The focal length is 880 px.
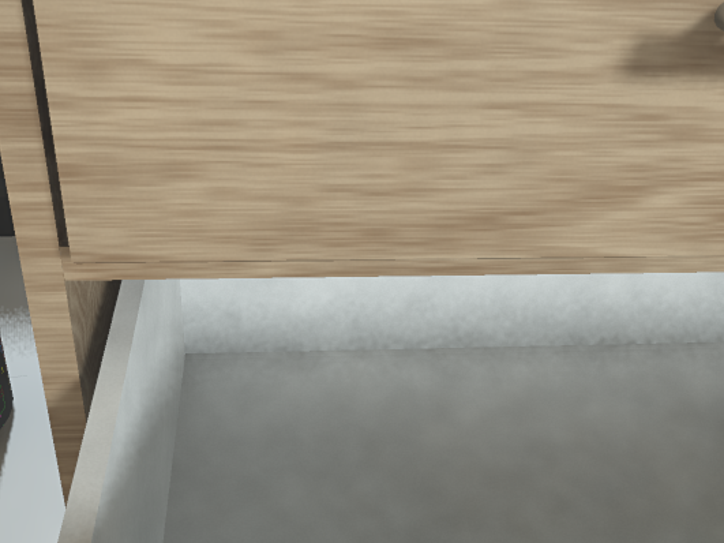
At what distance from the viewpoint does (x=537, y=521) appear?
1.236 ft

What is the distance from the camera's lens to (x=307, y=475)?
39.4 centimetres

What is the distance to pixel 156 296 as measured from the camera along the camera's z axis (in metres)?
0.34

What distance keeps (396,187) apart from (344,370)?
0.761ft

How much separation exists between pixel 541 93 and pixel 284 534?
8.66 inches

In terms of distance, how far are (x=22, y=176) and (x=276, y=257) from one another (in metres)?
0.07

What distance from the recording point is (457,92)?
227 millimetres

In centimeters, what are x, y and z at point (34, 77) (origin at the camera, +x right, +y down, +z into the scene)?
(-8.4, -5.0, 22.7)

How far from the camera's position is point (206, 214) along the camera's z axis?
238mm

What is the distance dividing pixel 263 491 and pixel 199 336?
106 mm

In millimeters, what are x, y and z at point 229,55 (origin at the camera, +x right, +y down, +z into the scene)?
(-32, -53, 216)

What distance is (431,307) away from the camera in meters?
0.46

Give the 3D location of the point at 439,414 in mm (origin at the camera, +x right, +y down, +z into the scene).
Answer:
(38, 70, 433)

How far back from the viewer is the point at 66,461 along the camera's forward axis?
11.60 inches

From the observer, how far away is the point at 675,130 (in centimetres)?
23.9

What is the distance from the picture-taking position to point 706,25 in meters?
0.22
